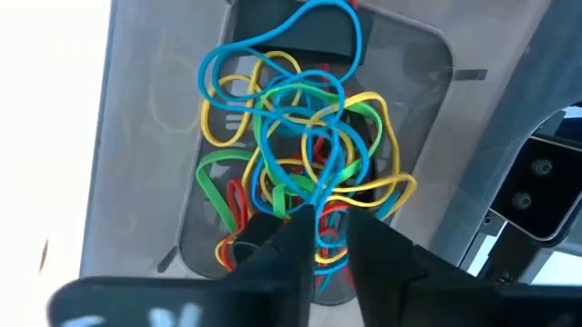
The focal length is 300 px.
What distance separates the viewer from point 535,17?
0.149 meters

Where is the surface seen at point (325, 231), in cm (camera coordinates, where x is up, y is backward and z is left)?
(-3.1, -14.3, -1.5)

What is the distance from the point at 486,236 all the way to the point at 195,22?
0.199 m

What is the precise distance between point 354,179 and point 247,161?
0.200ft

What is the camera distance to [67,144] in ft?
0.533

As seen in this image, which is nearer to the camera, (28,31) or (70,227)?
(28,31)

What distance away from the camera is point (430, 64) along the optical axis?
154mm

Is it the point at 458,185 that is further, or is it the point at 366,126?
the point at 458,185

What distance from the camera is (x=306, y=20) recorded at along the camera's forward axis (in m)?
0.126

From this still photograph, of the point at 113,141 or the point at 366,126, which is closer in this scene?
the point at 366,126

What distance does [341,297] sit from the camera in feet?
0.621

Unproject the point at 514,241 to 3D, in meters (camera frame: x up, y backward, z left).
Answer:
(-0.038, -0.148, -0.112)

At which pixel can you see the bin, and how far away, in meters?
(136, 144), 0.163 meters

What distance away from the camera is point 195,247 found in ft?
0.593

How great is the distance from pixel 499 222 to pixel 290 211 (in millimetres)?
114

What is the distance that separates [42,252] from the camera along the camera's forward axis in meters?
0.180

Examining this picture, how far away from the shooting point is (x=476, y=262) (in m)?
0.173

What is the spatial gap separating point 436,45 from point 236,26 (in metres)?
0.102
